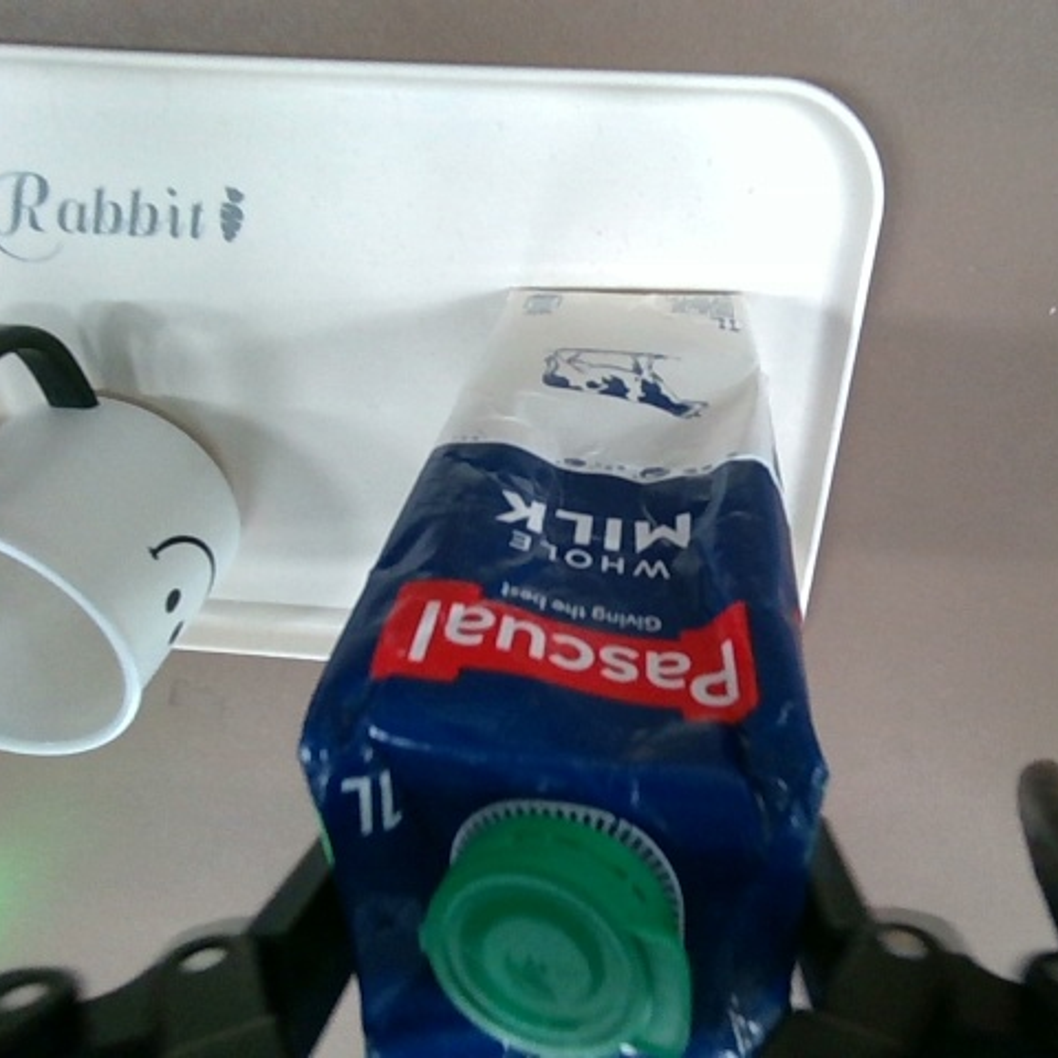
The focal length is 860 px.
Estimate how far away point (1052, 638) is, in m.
0.340
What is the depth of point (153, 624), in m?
0.267
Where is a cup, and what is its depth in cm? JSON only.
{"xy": [82, 530], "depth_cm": 24.8}
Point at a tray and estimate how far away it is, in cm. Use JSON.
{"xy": [272, 252], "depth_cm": 26.8}
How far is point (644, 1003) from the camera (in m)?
0.107
